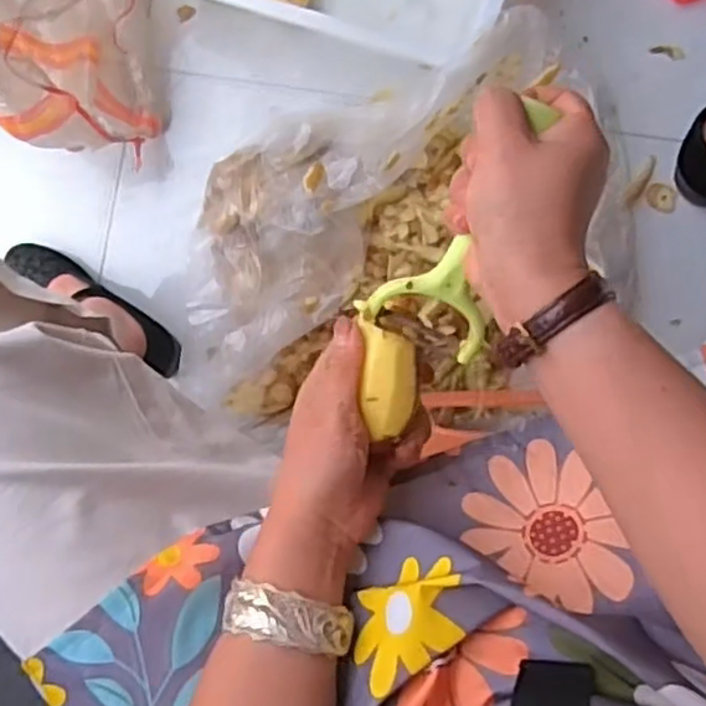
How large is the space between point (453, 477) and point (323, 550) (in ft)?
0.353

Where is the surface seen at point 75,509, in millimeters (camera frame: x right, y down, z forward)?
(-150, 84, 420)

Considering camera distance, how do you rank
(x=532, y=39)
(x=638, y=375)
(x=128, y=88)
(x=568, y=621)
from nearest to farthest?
(x=638, y=375) → (x=568, y=621) → (x=532, y=39) → (x=128, y=88)

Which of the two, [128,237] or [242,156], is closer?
[242,156]

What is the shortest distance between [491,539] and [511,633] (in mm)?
73

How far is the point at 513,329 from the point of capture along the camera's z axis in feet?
1.180

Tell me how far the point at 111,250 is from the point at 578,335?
64.0 centimetres

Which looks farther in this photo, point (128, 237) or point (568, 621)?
point (128, 237)

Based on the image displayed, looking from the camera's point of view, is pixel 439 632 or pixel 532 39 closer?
pixel 439 632

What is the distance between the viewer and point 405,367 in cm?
42.8

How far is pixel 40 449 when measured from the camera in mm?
425

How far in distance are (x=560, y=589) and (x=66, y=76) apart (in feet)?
2.265

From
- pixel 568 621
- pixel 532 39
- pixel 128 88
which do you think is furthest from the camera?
pixel 128 88

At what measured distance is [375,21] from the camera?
0.819 meters

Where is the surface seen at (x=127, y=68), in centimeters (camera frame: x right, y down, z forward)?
(-24.4, -30.7, 81.6)

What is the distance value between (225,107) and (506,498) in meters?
0.574

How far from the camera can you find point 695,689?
1.222 ft

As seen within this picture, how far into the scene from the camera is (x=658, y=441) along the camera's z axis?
338mm

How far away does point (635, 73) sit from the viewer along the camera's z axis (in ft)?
2.651

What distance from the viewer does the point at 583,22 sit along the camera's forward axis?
2.646ft

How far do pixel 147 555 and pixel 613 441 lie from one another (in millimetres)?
249

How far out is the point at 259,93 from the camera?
0.860 meters

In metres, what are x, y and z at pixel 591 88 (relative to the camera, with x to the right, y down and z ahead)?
(0.218, -0.245, 0.738)
